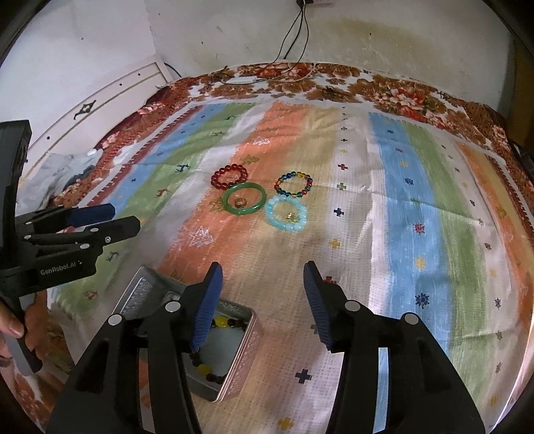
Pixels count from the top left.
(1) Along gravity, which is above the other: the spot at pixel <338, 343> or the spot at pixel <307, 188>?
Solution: The spot at pixel <338, 343> is higher.
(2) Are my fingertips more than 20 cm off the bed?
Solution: Nope.
